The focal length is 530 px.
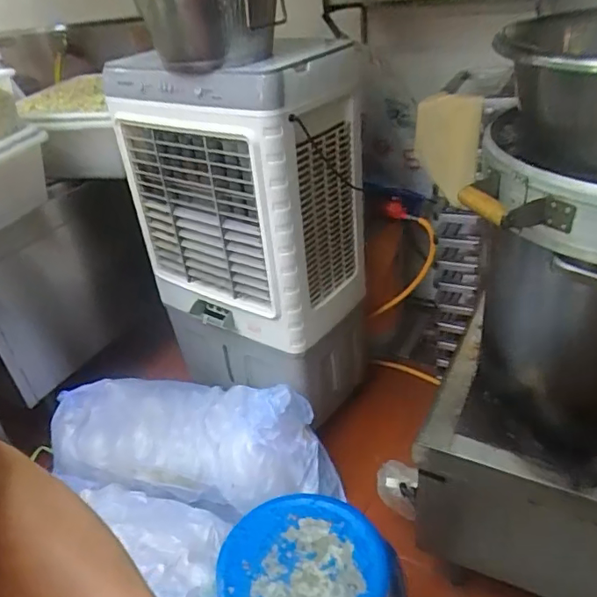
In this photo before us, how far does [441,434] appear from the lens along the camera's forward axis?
1.026 m

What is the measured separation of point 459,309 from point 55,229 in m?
1.268

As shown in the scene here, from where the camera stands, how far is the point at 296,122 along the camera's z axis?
3.607ft

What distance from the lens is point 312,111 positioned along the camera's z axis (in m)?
1.071

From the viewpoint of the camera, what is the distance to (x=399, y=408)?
5.649 ft

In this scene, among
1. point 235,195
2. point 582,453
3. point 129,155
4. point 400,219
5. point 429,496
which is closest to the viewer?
point 582,453

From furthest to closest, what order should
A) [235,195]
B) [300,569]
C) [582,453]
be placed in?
1. [235,195]
2. [582,453]
3. [300,569]

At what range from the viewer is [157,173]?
1.316 metres

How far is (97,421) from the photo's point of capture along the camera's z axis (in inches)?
58.26

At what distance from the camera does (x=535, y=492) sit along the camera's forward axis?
0.949m

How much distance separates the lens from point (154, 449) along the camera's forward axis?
56.09 inches

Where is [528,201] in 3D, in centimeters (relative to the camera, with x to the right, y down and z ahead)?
(33.0, -14.0, 76.7)

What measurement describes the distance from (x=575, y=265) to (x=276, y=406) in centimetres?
84.4

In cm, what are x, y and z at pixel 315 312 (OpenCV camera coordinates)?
(4.4, 3.7, 136.4)

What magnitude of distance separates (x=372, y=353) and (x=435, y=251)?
0.432m

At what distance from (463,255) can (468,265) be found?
0.057 metres

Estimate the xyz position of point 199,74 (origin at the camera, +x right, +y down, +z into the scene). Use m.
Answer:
(-0.187, -0.424, 1.007)

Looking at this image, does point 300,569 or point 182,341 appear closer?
point 300,569

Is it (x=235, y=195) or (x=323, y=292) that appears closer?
(x=235, y=195)

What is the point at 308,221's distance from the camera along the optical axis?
128.2 cm

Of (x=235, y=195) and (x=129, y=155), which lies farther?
(x=129, y=155)

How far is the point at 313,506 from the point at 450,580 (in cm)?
57.9

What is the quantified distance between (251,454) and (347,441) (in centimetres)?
40.6
